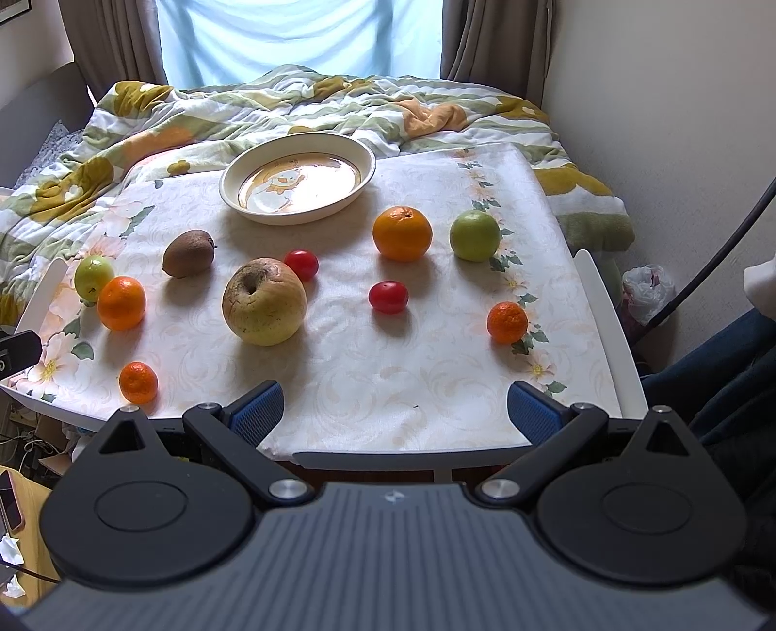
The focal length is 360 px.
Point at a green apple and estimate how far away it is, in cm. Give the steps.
Location: (475, 233)
Endpoints: (450, 231), (500, 241)
Apparent size = sqrt((500 - 450)^2 + (241 - 231)^2) = 51 px
Physical size: about 5.0 cm
Depth = focal length * physical size / apparent size = 360 * 5.0 / 51 = 35.3 cm
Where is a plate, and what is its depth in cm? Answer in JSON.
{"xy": [297, 178], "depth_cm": 44.5}
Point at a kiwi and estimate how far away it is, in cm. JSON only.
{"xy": [189, 253], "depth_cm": 32.2}
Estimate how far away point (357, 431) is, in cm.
25.3
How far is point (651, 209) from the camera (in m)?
0.726
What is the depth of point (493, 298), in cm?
33.7
